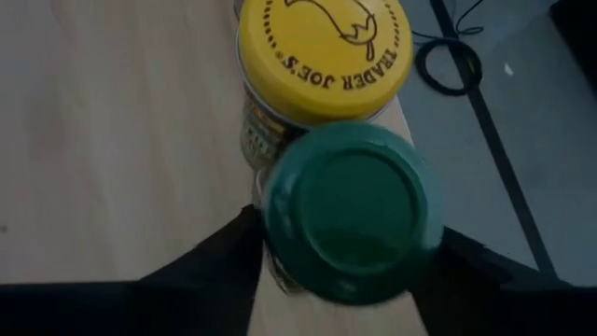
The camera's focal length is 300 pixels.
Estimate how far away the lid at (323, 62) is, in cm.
8.2
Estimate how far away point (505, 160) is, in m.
1.299
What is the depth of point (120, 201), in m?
0.159
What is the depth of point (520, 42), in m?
1.456
